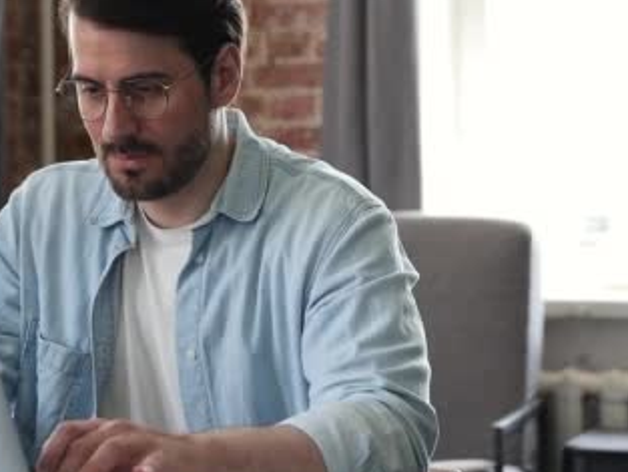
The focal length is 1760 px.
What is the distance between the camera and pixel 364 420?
6.27 feet

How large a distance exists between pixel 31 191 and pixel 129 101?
296 millimetres

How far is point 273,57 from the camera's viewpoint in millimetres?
4803

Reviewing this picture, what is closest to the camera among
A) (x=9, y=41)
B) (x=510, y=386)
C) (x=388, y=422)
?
(x=388, y=422)

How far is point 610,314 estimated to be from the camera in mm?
4381

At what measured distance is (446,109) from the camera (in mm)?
4759

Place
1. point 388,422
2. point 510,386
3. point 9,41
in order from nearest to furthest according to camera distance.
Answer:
point 388,422, point 510,386, point 9,41

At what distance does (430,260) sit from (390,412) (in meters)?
1.87

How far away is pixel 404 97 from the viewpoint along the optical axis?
14.5 feet

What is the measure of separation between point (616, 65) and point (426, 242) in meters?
1.14

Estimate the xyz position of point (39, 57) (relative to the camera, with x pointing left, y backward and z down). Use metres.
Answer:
(0.74, -4.72, -0.48)

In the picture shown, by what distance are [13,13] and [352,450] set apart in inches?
116

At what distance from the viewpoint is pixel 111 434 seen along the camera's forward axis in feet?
5.60

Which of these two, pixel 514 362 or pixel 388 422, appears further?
pixel 514 362

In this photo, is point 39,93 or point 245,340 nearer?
point 245,340

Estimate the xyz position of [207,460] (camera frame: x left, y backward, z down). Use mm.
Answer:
(106, -1755, 224)

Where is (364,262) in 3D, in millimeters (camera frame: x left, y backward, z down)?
(-60, -2107, 31)

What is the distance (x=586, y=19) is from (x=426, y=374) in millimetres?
2852

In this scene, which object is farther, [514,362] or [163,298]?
[514,362]

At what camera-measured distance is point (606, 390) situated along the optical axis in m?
4.37

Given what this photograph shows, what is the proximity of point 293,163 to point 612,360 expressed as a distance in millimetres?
2336

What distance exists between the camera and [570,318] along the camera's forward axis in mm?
4455

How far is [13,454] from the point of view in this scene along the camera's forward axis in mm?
1616
